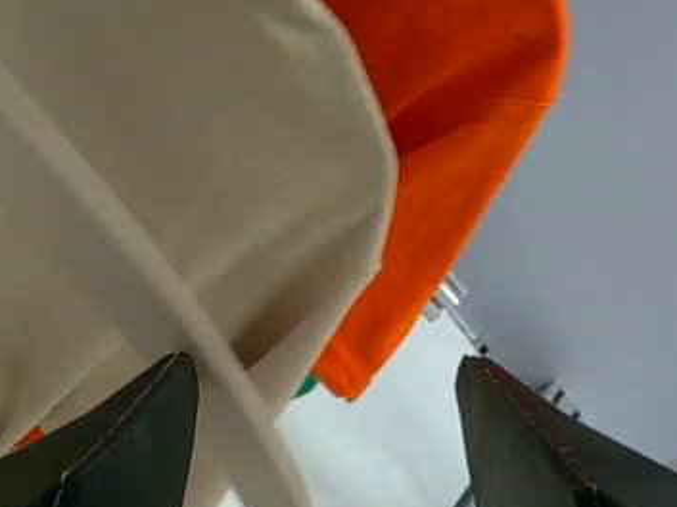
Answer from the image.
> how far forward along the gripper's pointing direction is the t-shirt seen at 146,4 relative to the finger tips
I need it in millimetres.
131 millimetres
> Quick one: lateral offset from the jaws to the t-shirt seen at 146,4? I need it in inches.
2.3 inches to the left
